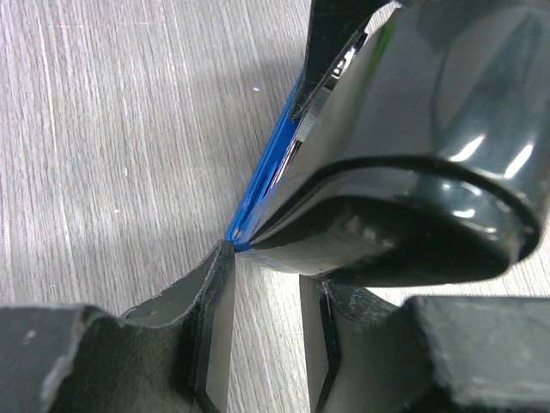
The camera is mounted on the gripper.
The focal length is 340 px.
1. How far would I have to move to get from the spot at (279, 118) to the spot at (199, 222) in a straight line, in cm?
7.8cm
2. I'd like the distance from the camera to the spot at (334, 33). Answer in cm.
12.2cm
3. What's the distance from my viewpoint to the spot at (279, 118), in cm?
20.3cm
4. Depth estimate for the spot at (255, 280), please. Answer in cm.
9.8cm
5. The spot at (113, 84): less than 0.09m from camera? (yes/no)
no
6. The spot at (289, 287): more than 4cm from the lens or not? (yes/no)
yes
